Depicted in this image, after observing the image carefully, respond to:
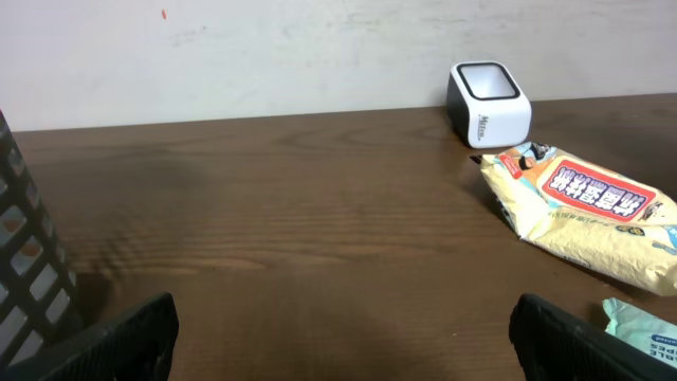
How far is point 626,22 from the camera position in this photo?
55.9 cm

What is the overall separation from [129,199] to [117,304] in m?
0.159

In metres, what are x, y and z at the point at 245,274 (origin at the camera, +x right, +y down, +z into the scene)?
(-0.085, 0.074, 0.307)

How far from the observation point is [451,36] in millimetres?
544

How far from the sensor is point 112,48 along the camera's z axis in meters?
0.504

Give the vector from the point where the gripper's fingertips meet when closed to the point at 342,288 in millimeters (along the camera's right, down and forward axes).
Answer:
(2, 49, 198)

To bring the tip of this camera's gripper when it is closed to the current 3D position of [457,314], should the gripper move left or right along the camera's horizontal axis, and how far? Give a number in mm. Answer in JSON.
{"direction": "right", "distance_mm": 92}

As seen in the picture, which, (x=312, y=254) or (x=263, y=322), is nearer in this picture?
(x=263, y=322)

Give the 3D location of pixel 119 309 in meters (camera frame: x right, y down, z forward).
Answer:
(-0.182, 0.097, 0.278)

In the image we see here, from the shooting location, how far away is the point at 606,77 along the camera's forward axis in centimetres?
60.9

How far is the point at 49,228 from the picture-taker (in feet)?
0.715

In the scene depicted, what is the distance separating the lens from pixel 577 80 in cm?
60.6

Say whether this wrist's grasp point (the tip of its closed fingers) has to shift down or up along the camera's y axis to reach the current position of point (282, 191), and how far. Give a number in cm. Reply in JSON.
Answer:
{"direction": "up", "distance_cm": 3.4}

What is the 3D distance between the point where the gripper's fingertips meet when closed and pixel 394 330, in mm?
184

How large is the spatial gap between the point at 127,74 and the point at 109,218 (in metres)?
0.272

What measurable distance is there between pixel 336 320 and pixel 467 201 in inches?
8.11

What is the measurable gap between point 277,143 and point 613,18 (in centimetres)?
57.8

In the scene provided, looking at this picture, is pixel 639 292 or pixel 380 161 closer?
pixel 639 292

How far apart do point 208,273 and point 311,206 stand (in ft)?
0.420

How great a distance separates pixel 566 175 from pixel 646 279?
4.97 inches

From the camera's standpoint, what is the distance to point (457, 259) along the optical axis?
0.316m

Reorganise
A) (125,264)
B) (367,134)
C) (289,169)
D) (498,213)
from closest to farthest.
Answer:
1. (125,264)
2. (498,213)
3. (289,169)
4. (367,134)

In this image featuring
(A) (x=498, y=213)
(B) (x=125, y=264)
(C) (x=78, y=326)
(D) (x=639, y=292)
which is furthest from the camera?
(A) (x=498, y=213)

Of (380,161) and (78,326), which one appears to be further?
(380,161)

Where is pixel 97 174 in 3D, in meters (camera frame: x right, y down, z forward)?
(-0.321, -0.023, 0.450)

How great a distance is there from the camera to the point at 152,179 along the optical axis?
1.428 ft

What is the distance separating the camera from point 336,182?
42.2 cm
